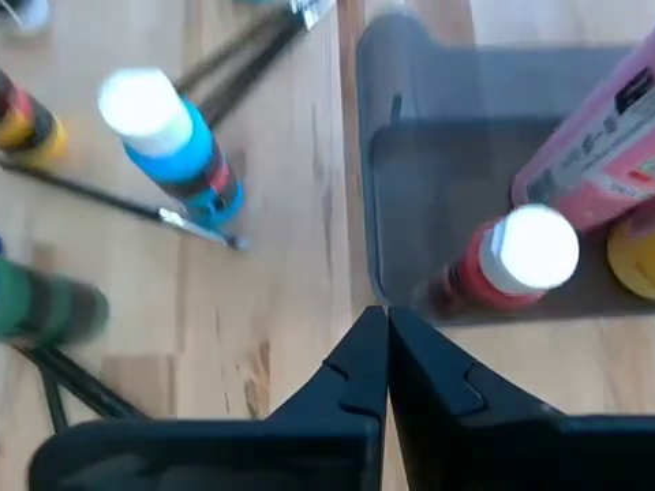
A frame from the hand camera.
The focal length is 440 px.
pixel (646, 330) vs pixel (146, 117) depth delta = 0.07 m
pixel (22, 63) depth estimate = 0.28 m
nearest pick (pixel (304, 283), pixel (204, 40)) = pixel (304, 283)
